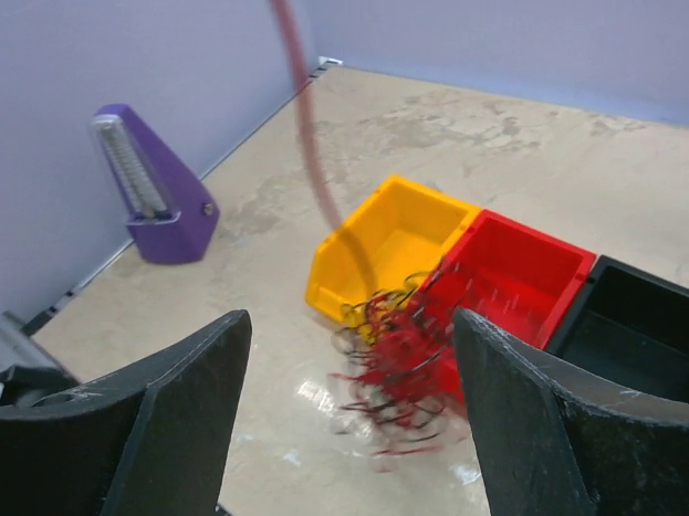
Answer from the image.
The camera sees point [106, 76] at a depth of 605 mm.
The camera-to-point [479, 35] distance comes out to 707 mm.
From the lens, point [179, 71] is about 689 mm away.
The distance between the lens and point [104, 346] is 541 mm.
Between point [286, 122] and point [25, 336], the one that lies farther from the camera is point [286, 122].
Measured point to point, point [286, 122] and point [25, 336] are 515 mm apart.
